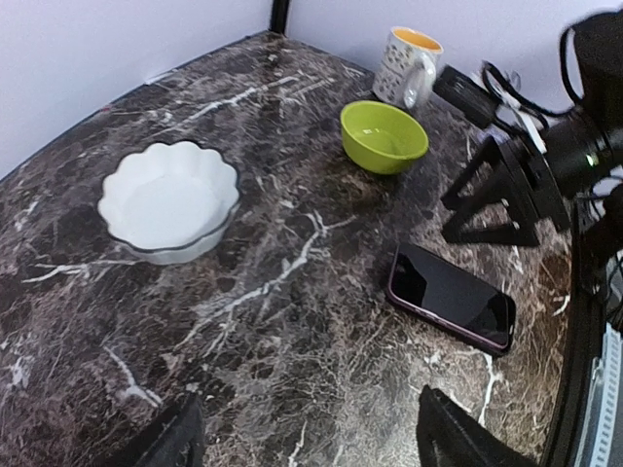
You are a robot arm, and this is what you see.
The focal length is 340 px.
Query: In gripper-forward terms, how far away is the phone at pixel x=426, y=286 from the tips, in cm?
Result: approx. 19.8 centimeters
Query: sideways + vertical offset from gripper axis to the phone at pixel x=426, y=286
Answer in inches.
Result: 4.6 inches right; 3.3 inches down
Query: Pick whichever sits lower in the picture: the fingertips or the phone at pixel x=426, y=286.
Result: the fingertips
